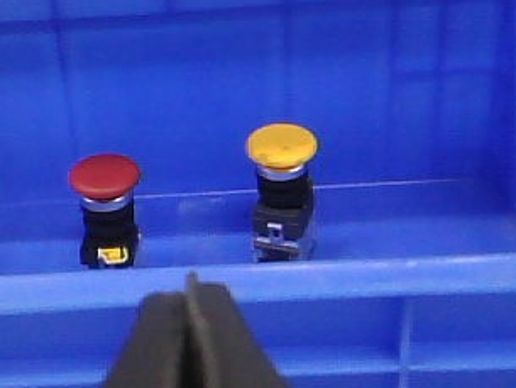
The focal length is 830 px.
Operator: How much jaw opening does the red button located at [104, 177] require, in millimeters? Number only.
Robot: 38
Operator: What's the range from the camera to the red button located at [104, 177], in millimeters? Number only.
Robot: 434
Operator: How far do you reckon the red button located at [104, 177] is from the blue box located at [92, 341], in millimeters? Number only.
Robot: 223
